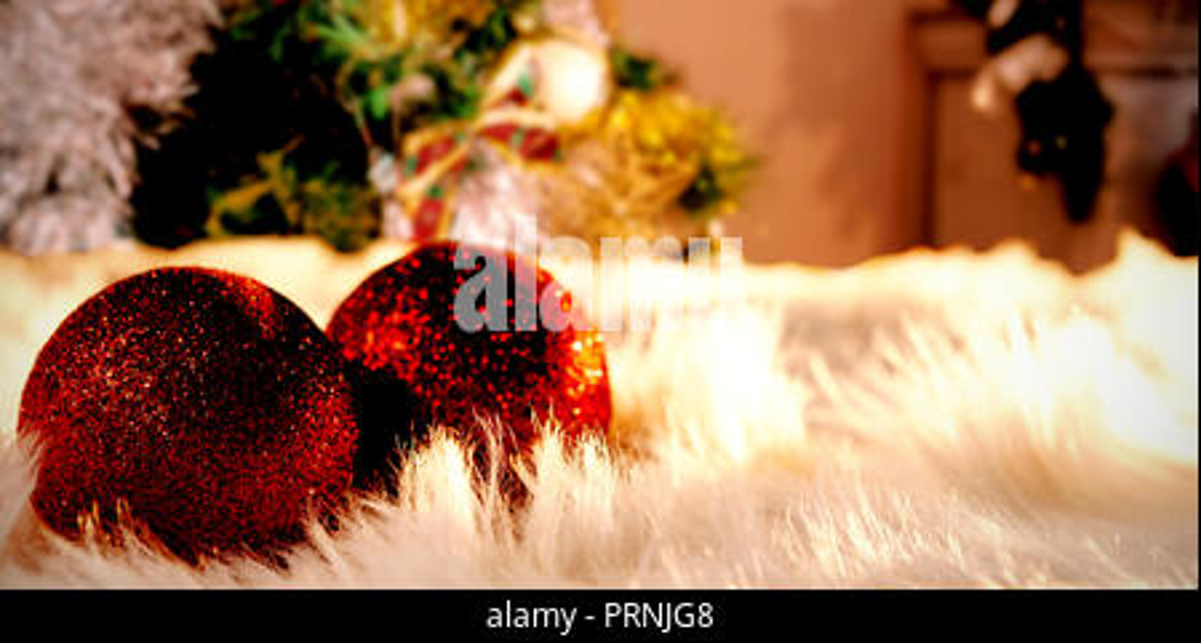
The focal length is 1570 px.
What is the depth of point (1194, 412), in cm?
40.6
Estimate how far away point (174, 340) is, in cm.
35.1
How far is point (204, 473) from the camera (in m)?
0.347
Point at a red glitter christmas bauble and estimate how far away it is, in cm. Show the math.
Position in the image: (190, 414)
Endpoints: (22, 401), (356, 430)
Span in pixels = √((356 - 22)² + (430 - 401)²) = 335 px
True span ≈ 7.5 cm
Distance = focal length × true span / span in pixels = 1570 × 7.5 / 335 = 35.1 cm
